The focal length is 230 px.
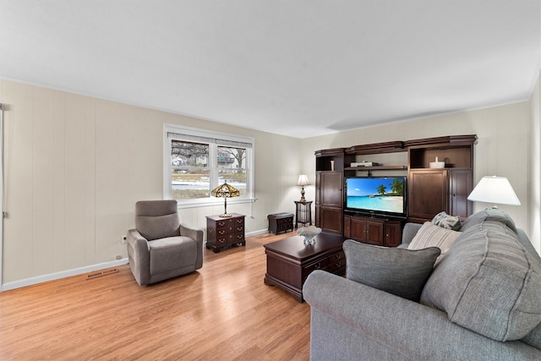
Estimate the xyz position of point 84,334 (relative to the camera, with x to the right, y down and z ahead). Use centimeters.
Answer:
(-154, 128, 192)

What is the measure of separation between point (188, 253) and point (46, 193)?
1867 millimetres

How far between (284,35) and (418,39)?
109cm

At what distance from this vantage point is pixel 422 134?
4207 mm

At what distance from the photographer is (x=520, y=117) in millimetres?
3295

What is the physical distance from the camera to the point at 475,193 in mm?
2613

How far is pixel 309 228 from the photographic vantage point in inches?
116

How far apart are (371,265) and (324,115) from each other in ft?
10.8

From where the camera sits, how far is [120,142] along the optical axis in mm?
3369

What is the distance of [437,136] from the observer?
13.2ft

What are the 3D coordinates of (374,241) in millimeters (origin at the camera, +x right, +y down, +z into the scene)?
(1908, 1121, 4258)

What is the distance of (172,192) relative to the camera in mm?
3982

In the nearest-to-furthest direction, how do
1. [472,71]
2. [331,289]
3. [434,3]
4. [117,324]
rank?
[331,289] → [434,3] → [117,324] → [472,71]

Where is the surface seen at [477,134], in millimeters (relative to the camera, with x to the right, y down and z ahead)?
(3253, -718, 3637)

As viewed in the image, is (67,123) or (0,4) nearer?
(0,4)

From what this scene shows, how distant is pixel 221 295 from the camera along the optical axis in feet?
8.30

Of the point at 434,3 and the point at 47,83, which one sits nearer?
the point at 434,3

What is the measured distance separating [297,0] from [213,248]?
11.9 feet

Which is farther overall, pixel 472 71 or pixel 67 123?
pixel 67 123

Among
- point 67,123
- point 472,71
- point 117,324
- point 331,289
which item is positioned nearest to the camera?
point 331,289

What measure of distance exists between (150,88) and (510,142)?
5.04 m

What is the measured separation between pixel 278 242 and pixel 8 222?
313 centimetres

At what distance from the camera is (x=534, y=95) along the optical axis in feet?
8.94
